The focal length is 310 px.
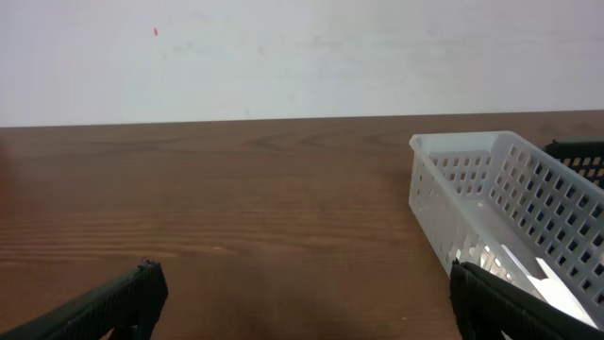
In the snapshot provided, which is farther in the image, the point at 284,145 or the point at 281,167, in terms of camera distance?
the point at 284,145

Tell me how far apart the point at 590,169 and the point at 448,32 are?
0.319m

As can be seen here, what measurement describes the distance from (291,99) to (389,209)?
12.35 inches

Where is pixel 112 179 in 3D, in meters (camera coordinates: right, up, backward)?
(-0.274, -0.013, -0.436)

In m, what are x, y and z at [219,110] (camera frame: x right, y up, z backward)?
(-0.166, 0.117, -0.600)

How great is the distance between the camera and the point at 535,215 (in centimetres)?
31.5

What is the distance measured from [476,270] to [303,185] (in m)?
0.343

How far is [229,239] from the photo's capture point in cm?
33.7

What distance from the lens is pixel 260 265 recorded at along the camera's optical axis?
0.305 m

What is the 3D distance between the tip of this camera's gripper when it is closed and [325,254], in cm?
23.0

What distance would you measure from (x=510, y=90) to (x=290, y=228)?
546 millimetres

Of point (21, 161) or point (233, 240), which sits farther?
point (21, 161)

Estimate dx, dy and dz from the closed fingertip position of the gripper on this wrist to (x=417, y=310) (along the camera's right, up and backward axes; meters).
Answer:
(0.099, -0.087, -0.169)

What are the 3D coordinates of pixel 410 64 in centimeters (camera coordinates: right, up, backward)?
(19.7, 19.7, -56.9)

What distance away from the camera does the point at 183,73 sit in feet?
1.830

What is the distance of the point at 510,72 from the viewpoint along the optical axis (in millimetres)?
587

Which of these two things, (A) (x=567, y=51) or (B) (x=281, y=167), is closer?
(B) (x=281, y=167)

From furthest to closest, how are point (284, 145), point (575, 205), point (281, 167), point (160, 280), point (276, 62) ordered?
point (276, 62) → point (284, 145) → point (281, 167) → point (575, 205) → point (160, 280)

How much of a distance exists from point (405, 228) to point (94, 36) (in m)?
0.582

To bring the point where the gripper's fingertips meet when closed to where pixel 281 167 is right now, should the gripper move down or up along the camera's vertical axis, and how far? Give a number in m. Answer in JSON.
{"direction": "up", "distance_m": 0.038}

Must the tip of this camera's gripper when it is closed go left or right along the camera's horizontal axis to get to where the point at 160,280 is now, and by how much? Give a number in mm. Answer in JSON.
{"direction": "left", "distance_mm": 44}

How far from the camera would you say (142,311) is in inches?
3.37

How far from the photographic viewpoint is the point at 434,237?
12.41 inches

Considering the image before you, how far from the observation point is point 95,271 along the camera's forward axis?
30.0 cm

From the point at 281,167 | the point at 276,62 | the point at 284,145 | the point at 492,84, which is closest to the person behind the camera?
the point at 281,167

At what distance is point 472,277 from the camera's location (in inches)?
3.24

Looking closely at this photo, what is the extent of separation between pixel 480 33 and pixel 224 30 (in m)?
0.455
